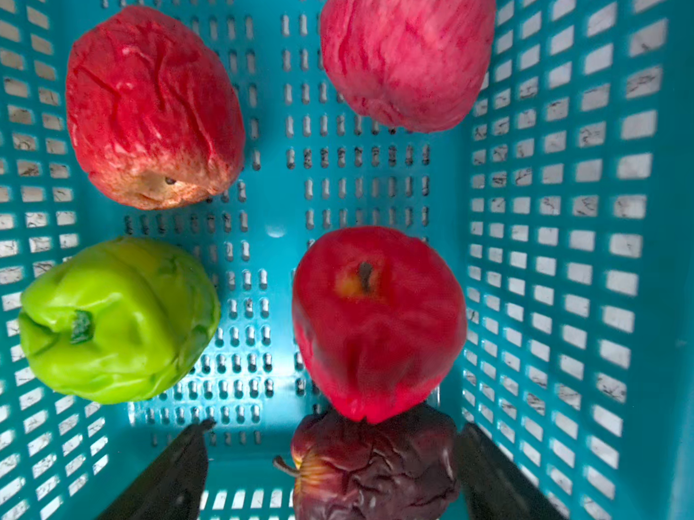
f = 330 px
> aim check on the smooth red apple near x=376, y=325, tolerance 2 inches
yep
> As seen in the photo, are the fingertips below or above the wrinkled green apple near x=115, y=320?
below
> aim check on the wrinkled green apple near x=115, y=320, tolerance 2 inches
nope
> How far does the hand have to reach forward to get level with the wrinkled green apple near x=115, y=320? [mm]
~43 millimetres
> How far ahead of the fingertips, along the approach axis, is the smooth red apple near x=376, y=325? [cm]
~3.2 centimetres
